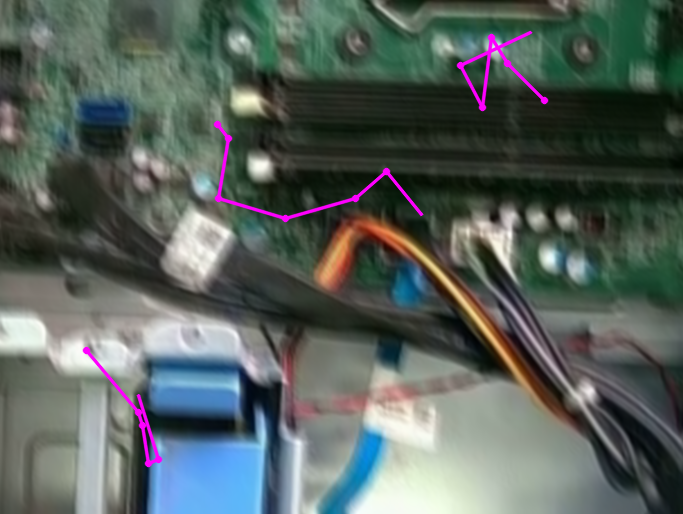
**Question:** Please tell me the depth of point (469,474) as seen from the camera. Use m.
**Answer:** 0.326 metres

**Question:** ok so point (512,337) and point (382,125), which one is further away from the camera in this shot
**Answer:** point (382,125)

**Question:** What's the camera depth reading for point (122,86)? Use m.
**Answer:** 0.298 metres

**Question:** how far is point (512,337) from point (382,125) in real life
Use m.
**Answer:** 0.084 metres

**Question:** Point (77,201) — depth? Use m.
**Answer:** 0.248 metres

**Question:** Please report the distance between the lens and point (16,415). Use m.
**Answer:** 0.302 metres

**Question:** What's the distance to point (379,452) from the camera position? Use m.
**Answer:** 0.263 metres

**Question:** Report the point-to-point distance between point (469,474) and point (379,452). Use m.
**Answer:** 0.075 metres

